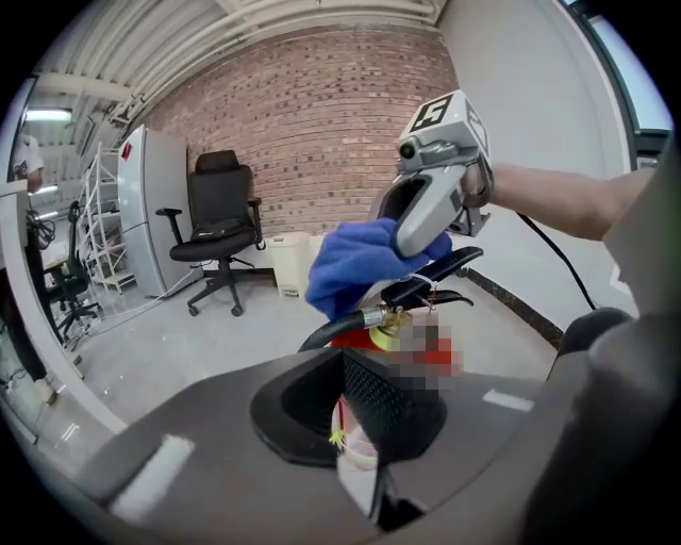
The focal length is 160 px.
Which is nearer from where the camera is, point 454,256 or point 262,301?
point 454,256

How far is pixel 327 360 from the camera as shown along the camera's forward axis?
9.3 cm

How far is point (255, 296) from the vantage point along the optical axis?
1.06 metres

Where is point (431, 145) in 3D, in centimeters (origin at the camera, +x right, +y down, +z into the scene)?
(9.5, -12.9, 12.7)

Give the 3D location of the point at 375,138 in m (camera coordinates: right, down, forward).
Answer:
(0.271, -0.994, 0.998)

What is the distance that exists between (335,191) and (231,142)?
1.08 meters

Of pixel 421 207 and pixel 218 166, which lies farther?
pixel 218 166

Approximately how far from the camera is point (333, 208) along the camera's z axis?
1.21 meters

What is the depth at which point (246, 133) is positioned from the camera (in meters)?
1.01

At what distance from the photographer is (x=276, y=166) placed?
3.667 feet

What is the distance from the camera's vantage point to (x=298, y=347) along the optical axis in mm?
628

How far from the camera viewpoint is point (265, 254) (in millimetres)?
1223

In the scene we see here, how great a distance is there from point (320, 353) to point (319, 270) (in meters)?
0.06

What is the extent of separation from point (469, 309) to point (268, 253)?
145.5cm

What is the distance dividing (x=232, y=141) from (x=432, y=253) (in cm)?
177.9

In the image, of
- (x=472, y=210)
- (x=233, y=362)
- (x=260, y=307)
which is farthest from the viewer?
(x=260, y=307)

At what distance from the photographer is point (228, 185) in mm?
1022
